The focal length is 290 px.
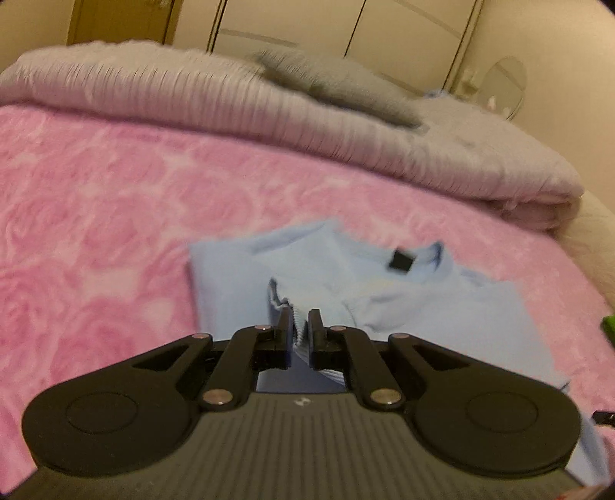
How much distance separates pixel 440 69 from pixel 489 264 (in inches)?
78.23

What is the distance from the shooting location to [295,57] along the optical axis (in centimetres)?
62.2

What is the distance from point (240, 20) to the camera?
1.37 meters

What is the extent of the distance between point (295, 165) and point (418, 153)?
299mm

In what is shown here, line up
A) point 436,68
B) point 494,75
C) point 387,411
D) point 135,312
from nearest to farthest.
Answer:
point 387,411 → point 135,312 → point 494,75 → point 436,68

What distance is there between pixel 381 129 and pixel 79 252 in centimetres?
58.3

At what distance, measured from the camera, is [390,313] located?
10.00 inches

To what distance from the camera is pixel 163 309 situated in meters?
0.21

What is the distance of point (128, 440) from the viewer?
40 mm

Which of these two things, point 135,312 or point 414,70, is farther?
point 414,70

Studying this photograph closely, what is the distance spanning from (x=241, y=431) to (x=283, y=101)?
0.55 m

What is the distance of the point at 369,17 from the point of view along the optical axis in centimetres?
141.9

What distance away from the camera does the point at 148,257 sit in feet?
0.80

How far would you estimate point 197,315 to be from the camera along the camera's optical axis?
216 millimetres

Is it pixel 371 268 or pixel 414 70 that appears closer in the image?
pixel 371 268

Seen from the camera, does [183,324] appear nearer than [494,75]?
Yes

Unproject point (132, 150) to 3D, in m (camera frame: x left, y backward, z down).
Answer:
(0.268, -0.383, -0.154)

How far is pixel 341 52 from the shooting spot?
1590 millimetres

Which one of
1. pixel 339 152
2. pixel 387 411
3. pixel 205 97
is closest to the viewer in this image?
pixel 387 411

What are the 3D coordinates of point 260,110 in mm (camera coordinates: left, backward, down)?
(74, -488, -252)

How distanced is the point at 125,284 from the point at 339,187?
0.37 m

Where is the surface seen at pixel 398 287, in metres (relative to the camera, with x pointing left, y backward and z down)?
(-0.101, -0.283, 0.042)

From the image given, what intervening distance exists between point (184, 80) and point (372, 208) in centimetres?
41.9
